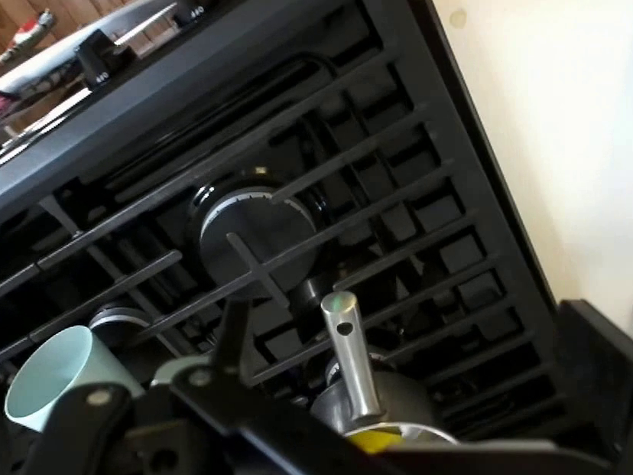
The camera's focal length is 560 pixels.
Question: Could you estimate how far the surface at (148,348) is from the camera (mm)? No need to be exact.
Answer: It's roughly 515mm from the lens.

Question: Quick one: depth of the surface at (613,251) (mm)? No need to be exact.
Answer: Looks like 535mm.

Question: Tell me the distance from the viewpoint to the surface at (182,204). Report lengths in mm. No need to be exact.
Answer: Depth: 473mm.

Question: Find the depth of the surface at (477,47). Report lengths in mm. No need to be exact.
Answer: That's 425mm.

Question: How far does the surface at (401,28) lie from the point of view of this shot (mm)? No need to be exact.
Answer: 386mm, roughly.

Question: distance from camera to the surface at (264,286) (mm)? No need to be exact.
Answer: The camera is 481mm from the surface at (264,286).

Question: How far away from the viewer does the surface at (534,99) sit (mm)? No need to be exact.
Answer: It's about 452mm away.

